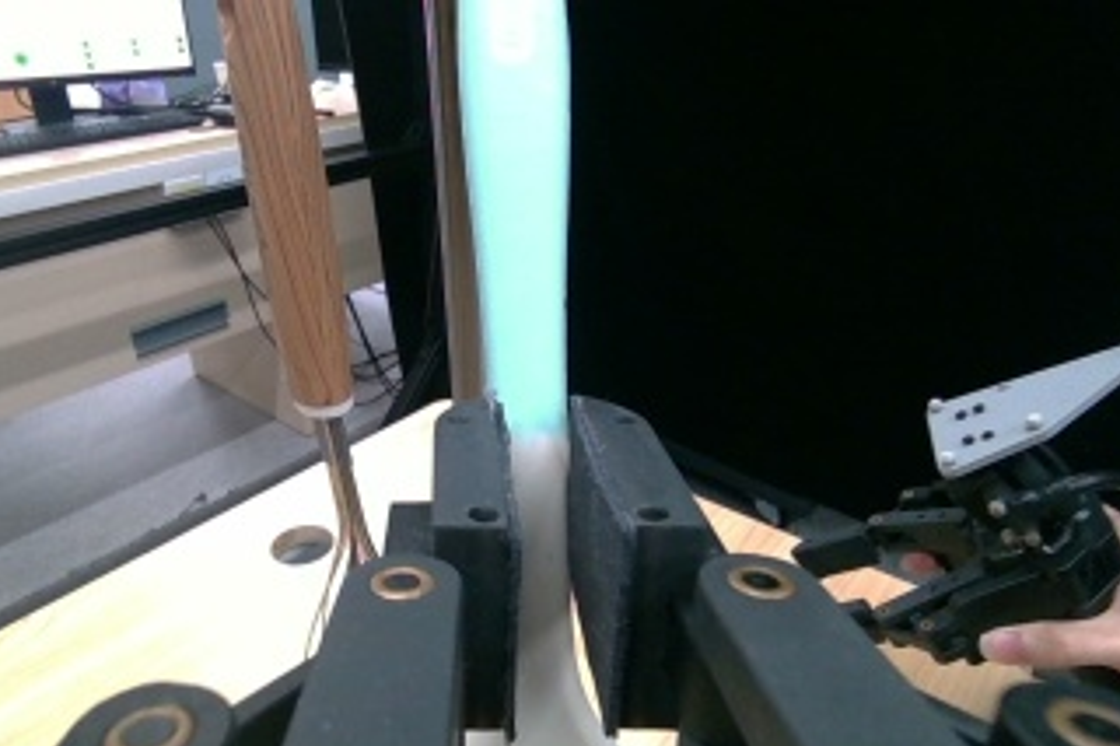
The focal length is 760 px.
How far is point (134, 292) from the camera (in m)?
1.468
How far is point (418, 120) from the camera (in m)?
1.424
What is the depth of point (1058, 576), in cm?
30.6
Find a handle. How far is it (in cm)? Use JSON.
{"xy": [278, 131], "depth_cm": 16.6}
